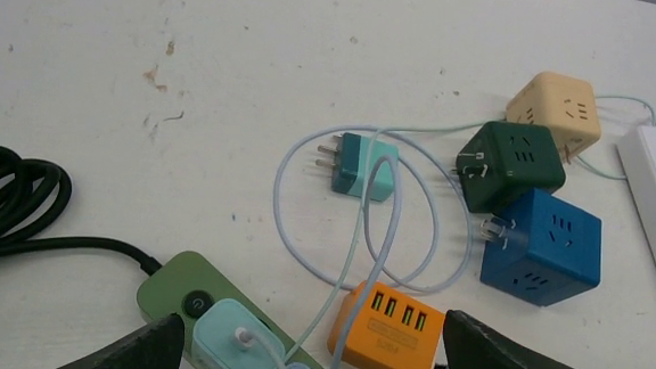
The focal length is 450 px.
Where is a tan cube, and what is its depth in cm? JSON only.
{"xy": [557, 101], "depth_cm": 36.5}
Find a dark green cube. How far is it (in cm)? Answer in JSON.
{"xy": [509, 158], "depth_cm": 32.5}
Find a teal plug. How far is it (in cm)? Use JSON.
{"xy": [350, 153], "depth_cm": 32.5}
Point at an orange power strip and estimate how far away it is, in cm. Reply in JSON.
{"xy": [395, 335], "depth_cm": 27.4}
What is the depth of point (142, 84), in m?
0.329
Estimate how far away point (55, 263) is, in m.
0.264
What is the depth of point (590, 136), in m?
0.367
